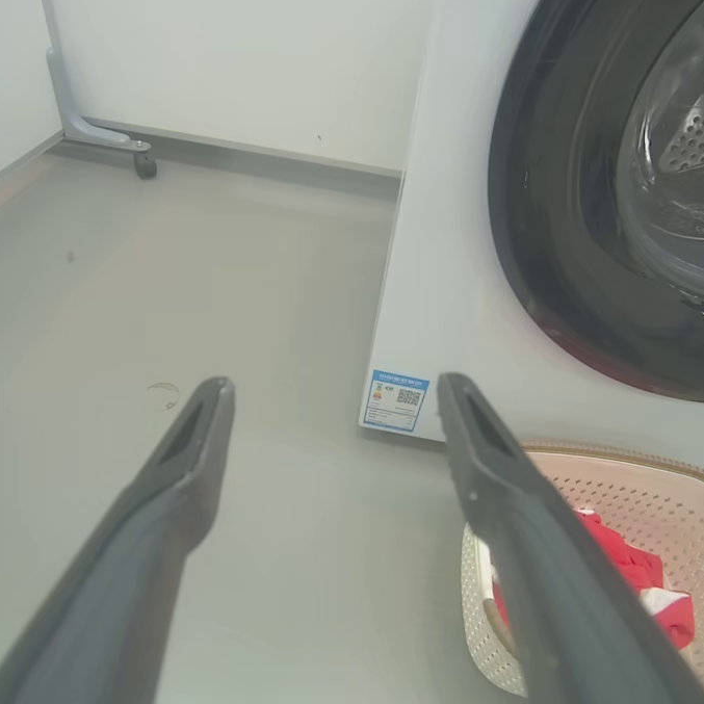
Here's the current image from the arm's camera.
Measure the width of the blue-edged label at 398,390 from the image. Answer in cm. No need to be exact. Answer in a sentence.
The width of the blue-edged label at 398,390 is 7 centimeters.

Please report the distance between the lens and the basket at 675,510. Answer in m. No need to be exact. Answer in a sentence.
Along the camera's viewing axis, the basket at 675,510 is 0.56 meters out.

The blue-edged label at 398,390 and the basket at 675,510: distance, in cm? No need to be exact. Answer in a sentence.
Between the blue-edged label at 398,390 and the basket at 675,510, the distance is 34 centimeters.

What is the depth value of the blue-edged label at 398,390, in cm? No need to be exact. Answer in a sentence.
The blue-edged label at 398,390 lies at roughly 62 centimeters from the camera.

